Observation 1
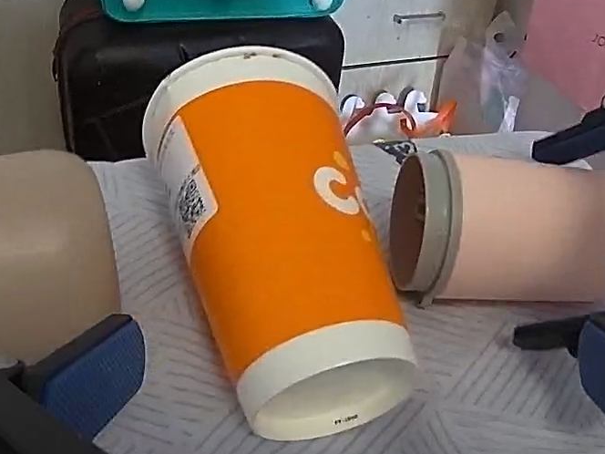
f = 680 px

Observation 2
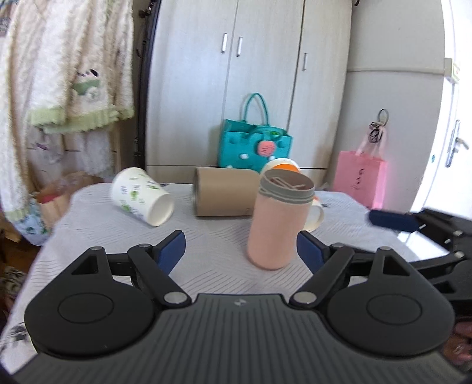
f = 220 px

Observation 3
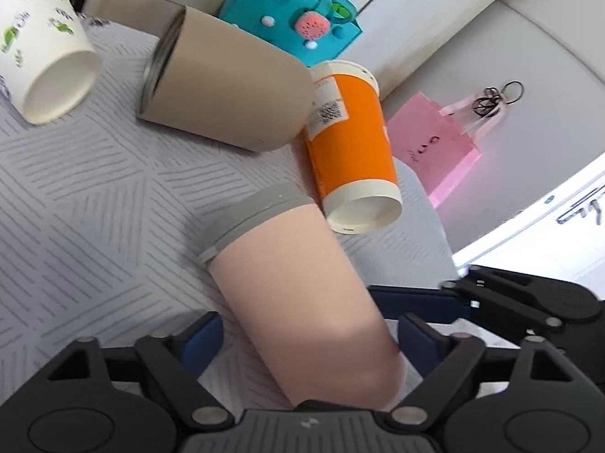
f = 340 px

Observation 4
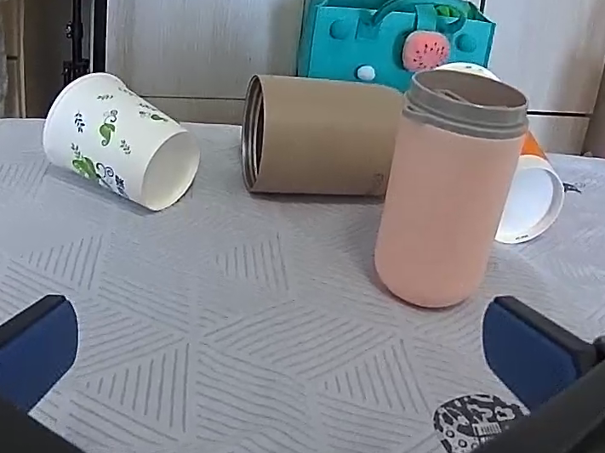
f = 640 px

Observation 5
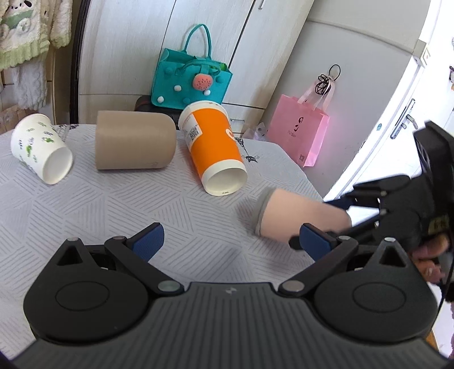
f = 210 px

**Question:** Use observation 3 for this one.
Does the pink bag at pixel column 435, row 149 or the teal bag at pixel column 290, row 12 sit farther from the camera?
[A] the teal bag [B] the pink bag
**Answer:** B

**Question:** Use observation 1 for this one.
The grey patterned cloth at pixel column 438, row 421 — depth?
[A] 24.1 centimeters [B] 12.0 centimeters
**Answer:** A

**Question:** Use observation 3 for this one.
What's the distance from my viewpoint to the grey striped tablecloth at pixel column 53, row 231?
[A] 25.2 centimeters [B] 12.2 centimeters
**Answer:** B

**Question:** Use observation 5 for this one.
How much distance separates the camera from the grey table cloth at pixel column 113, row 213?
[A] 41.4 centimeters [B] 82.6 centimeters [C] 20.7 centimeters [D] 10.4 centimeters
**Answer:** C

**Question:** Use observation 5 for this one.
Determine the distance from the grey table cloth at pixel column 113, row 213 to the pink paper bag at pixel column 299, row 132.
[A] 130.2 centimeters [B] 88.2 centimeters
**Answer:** B

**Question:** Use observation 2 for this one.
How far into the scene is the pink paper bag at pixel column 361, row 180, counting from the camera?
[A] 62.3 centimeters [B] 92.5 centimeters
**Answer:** B

